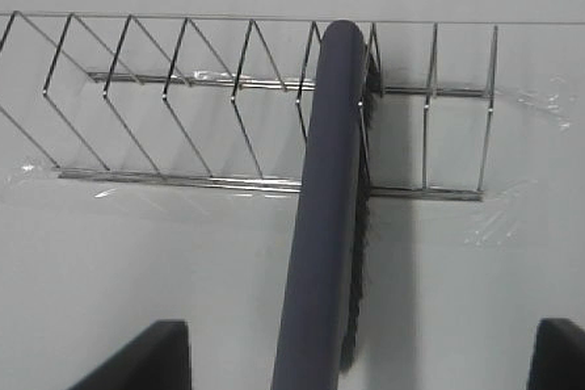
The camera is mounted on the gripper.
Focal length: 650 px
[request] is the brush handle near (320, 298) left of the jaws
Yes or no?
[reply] yes
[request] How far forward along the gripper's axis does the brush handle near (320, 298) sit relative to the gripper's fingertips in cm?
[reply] approx. 16.7 centimeters
